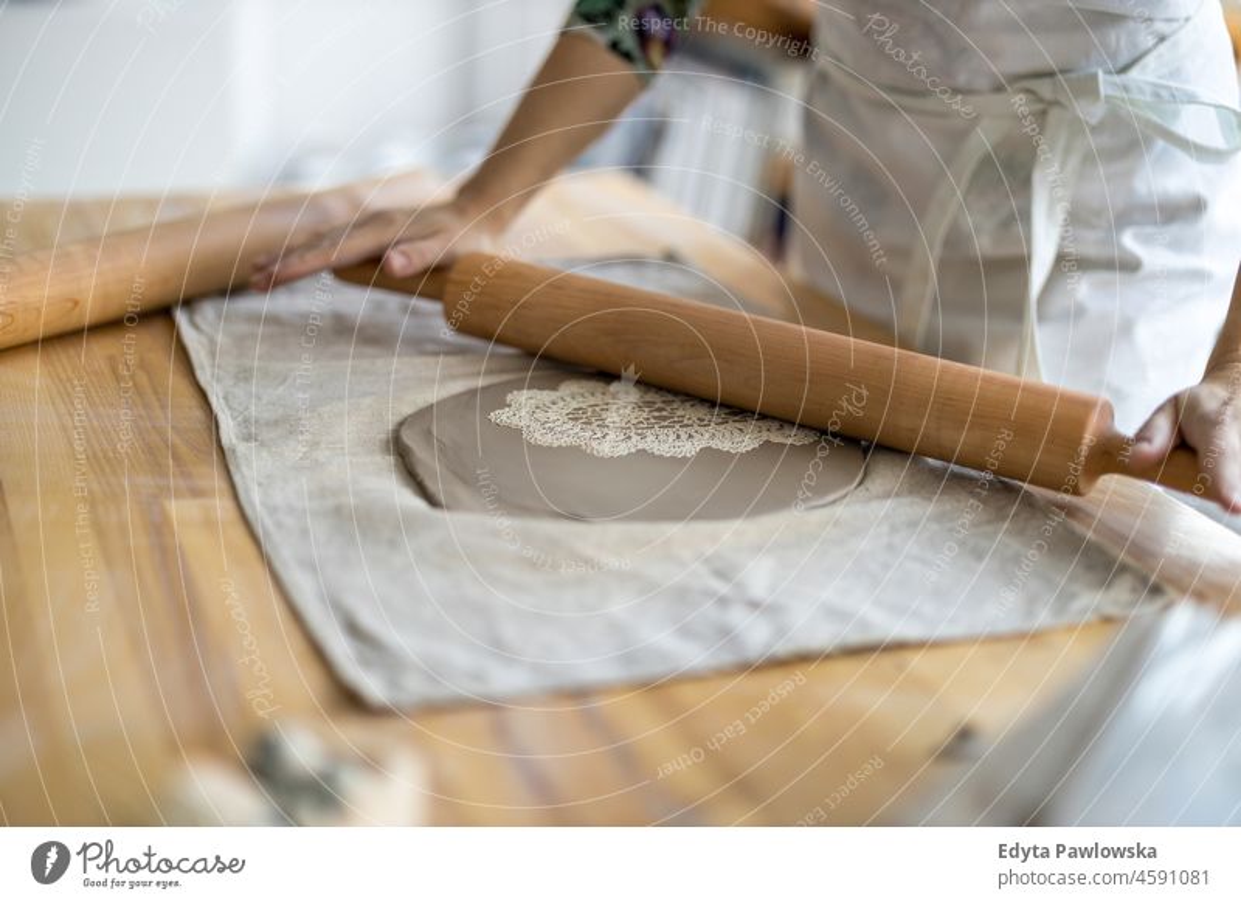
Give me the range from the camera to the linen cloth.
Its depth is about 94.3 cm.
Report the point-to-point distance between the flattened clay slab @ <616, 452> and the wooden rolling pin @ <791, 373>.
13.1 cm
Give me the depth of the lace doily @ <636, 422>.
Its depth is about 114.0 cm.
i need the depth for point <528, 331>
Close to 123.0 cm.
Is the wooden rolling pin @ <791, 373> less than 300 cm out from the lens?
Yes
